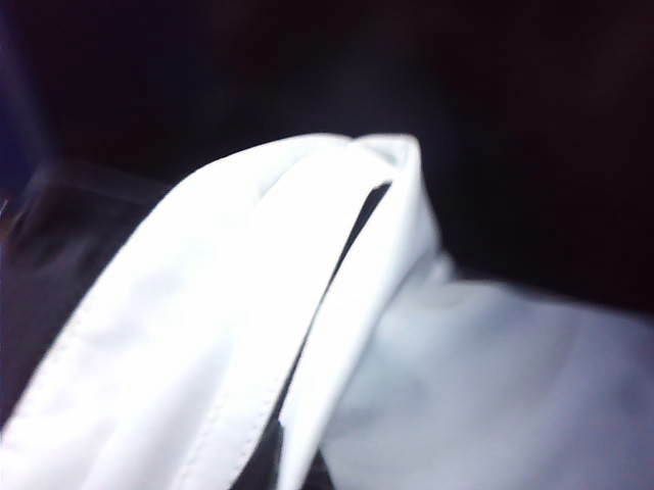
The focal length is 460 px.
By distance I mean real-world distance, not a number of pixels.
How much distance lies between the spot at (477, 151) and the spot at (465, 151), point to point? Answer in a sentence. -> I'd say 0.7 cm.
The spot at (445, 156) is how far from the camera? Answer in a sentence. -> I'd say 29.8 cm.
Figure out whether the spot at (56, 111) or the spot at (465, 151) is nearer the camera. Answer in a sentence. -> The nearer one is the spot at (465, 151).
